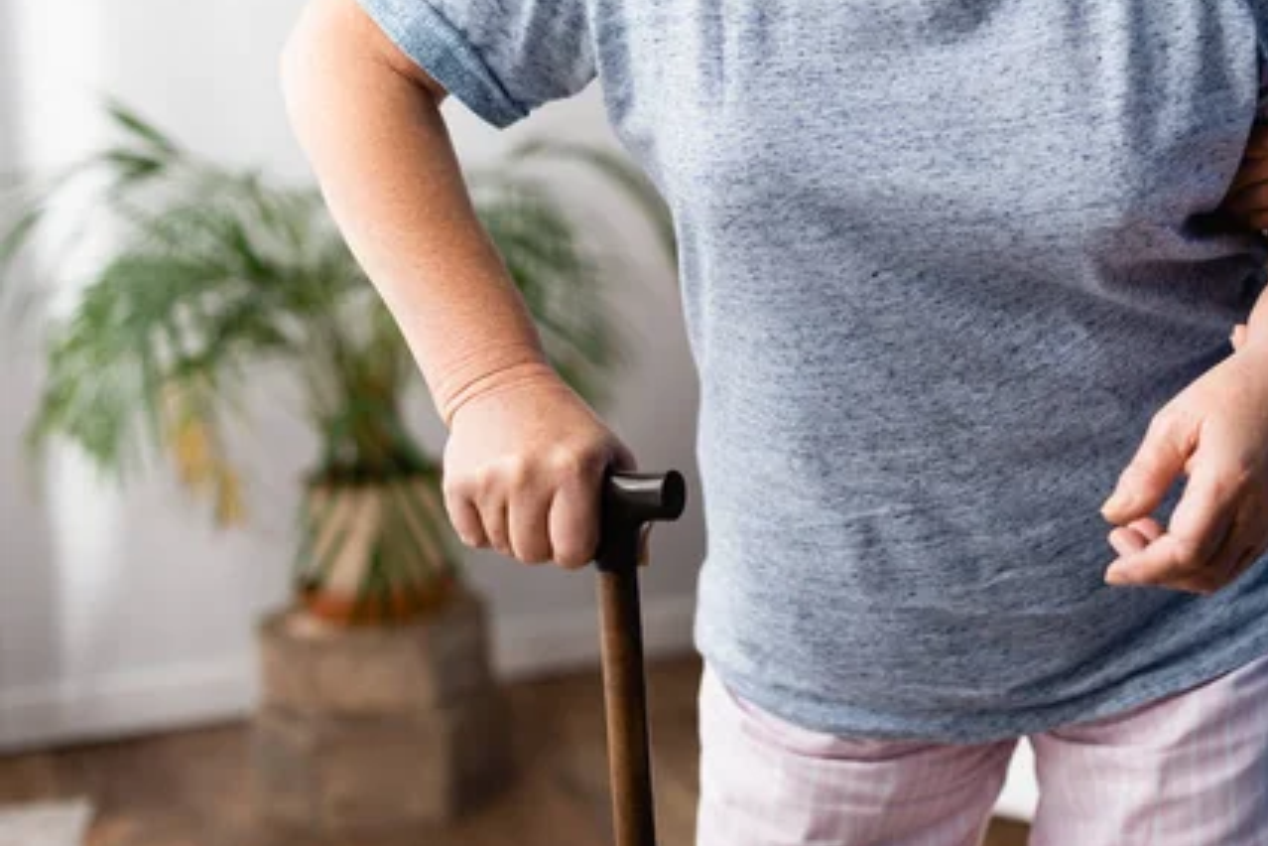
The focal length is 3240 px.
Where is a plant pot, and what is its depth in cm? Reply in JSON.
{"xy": [376, 549], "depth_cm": 394.4}
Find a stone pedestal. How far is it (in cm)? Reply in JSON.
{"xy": [376, 722], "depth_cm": 395.8}
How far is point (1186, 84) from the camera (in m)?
2.00
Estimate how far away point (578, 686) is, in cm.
454.9
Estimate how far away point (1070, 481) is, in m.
2.12
